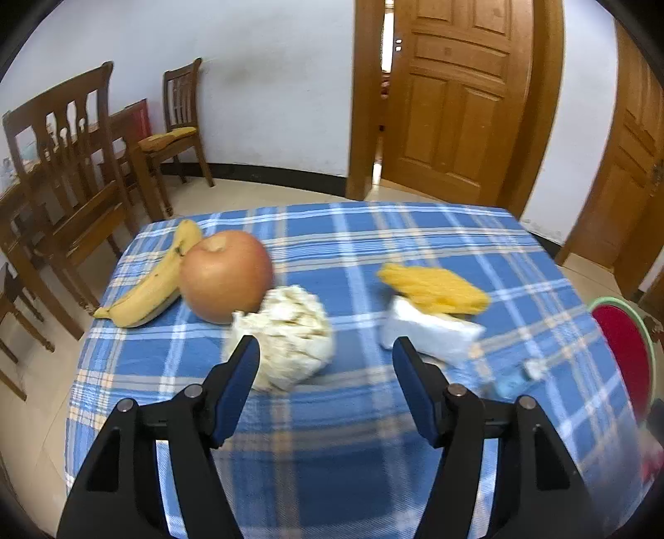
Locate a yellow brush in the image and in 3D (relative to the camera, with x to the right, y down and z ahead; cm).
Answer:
[436,286], at (7.4, 0.8, 16.5)

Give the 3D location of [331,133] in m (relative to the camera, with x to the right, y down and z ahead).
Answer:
(0.014, -0.736, 1.186)

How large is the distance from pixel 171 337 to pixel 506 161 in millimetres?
1571

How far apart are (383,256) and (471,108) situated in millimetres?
1365

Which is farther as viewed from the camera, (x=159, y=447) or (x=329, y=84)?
(x=329, y=84)

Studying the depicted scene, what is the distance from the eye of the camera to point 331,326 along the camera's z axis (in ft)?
0.627

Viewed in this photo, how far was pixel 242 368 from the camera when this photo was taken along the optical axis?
0.092 metres

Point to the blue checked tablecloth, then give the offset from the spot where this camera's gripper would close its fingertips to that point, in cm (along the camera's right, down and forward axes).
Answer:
(316, 419), offset (-0.8, 5.5, 0.9)

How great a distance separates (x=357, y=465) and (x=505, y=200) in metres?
1.460

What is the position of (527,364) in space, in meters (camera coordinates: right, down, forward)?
(0.154, 0.070, 0.145)

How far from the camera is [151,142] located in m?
1.089

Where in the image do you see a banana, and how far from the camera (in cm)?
(154, 282), 17.4 cm

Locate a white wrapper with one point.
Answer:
(432, 336)

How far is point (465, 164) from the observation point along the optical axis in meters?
1.239

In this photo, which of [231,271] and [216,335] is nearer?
[231,271]

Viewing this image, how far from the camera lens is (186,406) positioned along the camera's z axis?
0.208 ft

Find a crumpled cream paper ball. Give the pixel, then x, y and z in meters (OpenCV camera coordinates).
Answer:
[286,336], at (-0.024, 0.035, 0.140)

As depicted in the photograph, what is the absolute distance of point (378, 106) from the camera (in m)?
1.137

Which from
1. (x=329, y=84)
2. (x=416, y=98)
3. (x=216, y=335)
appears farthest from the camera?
(x=416, y=98)

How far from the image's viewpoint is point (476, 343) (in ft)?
0.583

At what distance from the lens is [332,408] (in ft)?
0.477

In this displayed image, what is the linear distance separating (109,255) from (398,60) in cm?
201.5

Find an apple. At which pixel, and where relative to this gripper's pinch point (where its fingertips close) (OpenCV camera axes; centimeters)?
(226, 276), offset (-6.4, -3.4, 2.2)
